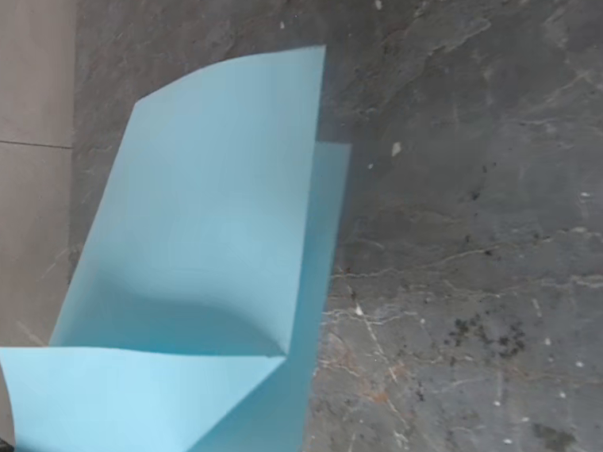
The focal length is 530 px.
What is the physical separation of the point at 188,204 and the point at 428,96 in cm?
13.5

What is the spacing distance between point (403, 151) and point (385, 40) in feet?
0.173

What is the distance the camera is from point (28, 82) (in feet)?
2.125

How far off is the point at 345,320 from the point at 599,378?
0.114 meters

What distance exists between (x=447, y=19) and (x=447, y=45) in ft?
0.037

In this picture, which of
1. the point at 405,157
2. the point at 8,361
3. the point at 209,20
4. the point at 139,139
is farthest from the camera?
the point at 209,20

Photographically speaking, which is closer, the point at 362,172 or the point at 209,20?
the point at 362,172

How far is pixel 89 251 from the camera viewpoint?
18.7 centimetres

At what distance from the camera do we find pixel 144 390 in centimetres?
13.6

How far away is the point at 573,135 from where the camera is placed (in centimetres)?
21.3

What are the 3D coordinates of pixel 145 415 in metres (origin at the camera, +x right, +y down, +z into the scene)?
(-0.042, 0.047, 0.138)

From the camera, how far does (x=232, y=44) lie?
36.7 centimetres

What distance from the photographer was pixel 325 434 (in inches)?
11.78

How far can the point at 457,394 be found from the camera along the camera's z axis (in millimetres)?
245

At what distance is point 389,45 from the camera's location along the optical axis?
270mm

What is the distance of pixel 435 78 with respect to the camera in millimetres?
253

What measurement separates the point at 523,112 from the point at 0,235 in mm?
635

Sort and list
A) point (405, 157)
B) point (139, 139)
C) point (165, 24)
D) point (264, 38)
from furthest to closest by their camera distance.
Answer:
point (165, 24) > point (264, 38) > point (405, 157) > point (139, 139)

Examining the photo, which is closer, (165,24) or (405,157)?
(405,157)

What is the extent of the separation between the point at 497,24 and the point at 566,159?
0.191ft

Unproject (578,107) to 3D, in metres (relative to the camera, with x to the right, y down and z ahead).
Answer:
(0.094, -0.040, 0.212)

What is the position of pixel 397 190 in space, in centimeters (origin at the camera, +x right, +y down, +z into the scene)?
(4.2, -1.6, 26.7)
